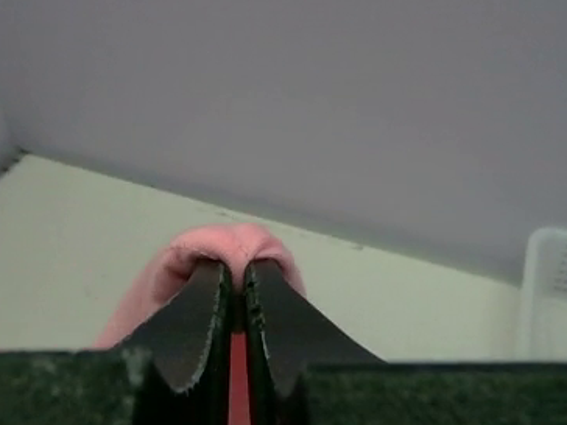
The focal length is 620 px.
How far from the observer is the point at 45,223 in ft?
3.33

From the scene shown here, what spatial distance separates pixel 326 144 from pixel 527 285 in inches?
12.86

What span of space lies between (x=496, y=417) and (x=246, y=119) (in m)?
0.90

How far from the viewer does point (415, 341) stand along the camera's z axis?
2.818ft

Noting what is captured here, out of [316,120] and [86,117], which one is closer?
[316,120]

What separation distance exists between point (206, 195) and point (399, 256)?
0.34 meters

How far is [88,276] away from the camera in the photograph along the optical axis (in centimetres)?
93.3

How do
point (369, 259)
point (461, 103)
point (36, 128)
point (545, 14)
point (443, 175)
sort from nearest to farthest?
point (545, 14) → point (461, 103) → point (443, 175) → point (369, 259) → point (36, 128)

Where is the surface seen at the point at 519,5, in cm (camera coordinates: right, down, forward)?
(26.4, -23.2, 68.3)

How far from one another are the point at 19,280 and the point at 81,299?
4.39 inches

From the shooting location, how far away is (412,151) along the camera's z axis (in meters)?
0.86

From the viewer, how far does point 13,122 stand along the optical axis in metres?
1.11

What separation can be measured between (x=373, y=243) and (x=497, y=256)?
0.610 feet

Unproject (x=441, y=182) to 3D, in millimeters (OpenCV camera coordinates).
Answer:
(222, -43, 882)

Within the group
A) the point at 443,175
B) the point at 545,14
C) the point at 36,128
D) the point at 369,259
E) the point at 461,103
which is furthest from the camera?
the point at 36,128

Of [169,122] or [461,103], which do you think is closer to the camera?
[461,103]

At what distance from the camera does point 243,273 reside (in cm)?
12.0

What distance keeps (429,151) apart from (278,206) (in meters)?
0.28

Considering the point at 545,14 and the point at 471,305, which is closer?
the point at 545,14

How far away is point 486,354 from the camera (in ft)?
2.77

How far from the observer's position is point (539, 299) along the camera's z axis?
0.86 m

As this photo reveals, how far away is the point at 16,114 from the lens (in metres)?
1.09

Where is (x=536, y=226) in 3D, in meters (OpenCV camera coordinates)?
(0.351, 0.018, 0.878)
